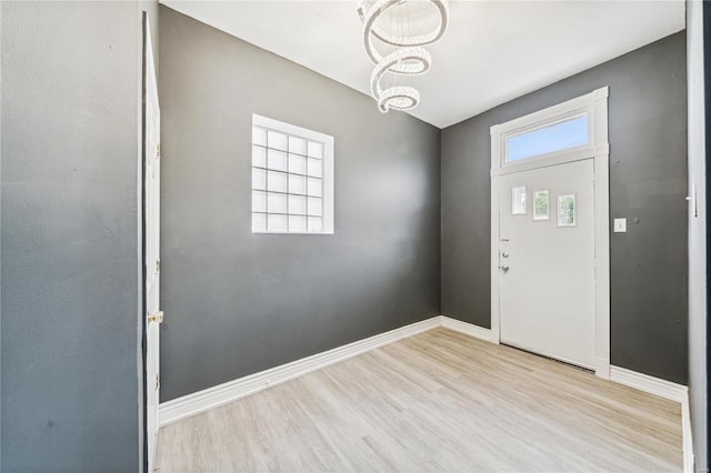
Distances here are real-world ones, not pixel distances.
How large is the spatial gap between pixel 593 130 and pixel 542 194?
685 millimetres

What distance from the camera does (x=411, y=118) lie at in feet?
11.4

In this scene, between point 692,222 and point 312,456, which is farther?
point 312,456

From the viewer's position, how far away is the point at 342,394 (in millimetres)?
2158

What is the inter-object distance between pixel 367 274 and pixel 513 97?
260cm

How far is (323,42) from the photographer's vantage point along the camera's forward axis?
2.21m

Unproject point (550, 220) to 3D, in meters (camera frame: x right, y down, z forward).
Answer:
(2.01, -0.17, 2.76)

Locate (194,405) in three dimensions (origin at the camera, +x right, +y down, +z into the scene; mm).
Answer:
(-1156, 1220, 1928)

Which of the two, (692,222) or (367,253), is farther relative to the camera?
(367,253)

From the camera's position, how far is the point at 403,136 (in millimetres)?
3402

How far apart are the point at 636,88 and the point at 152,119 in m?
3.60

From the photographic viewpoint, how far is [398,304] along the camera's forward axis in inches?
130

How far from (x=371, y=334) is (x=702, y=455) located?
2461 mm

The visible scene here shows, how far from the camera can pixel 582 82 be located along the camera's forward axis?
255 cm

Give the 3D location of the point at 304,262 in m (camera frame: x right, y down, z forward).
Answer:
(-0.48, 0.25, 2.53)

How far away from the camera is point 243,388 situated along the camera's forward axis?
2.14 metres

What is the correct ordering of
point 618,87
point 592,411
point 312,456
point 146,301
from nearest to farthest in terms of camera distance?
point 146,301 → point 312,456 → point 592,411 → point 618,87

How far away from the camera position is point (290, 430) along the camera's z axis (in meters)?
1.77

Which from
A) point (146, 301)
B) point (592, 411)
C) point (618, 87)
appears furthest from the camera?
point (618, 87)

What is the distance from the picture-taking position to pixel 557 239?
2725 mm

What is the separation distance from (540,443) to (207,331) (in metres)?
2.34

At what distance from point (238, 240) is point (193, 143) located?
78 cm
